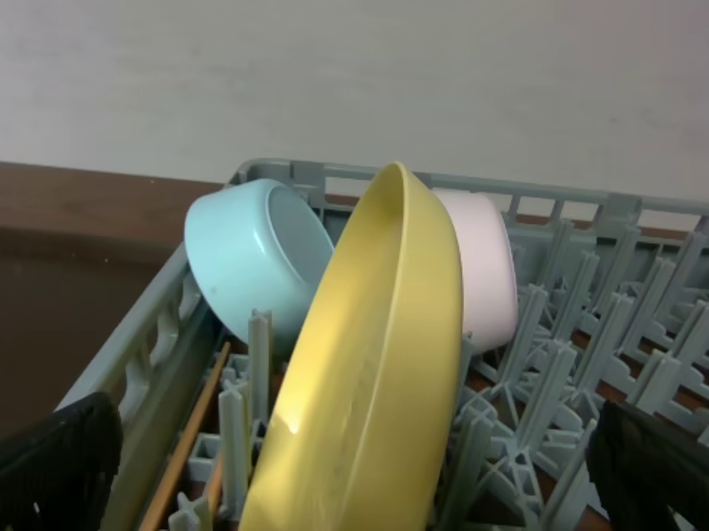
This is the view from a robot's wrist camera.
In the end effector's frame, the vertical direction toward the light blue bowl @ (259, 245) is down.
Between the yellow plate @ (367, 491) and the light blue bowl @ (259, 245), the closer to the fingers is the yellow plate.
